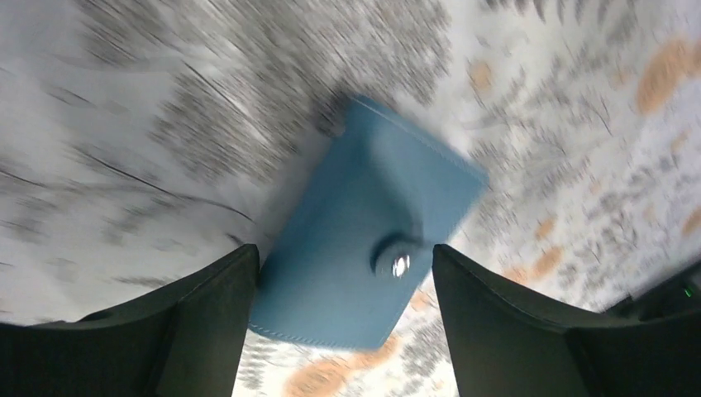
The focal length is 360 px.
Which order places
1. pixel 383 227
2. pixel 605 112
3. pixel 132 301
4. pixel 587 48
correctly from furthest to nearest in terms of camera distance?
pixel 605 112
pixel 587 48
pixel 383 227
pixel 132 301

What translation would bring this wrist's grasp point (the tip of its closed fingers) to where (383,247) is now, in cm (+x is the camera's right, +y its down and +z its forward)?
(1.6, 0.1, 0.4)

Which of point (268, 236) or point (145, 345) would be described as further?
point (268, 236)

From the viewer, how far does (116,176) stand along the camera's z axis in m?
0.119

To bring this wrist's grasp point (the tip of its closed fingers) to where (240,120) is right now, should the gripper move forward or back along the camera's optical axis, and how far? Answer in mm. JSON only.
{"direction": "back", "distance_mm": 21}

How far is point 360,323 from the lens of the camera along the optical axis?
168 mm

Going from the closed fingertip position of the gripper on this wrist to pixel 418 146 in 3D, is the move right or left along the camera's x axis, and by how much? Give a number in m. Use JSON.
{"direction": "right", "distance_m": 0.029}

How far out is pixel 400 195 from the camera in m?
0.148

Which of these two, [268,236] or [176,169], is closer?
[176,169]

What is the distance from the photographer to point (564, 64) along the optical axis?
0.185 metres

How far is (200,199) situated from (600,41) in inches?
8.53

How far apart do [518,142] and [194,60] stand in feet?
0.543

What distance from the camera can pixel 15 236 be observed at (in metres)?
0.114

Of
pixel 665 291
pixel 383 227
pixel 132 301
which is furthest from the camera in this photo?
pixel 665 291

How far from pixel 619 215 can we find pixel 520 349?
0.916ft

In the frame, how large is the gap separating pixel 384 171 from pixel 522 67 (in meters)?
0.095

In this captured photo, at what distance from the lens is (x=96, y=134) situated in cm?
11.1

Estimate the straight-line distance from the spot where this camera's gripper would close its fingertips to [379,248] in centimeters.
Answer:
1.5

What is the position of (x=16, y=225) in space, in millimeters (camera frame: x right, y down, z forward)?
(-108, 7, 113)

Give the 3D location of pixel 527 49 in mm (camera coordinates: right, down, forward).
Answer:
(85, -74, 170)

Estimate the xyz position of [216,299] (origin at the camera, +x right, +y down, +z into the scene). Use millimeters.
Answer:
(-39, 28, 102)

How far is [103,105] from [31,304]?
7.8 cm

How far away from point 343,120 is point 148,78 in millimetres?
70

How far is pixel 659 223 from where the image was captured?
326 millimetres

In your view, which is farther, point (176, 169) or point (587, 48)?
point (587, 48)

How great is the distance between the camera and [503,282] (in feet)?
0.326

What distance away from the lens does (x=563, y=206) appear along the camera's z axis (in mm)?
244
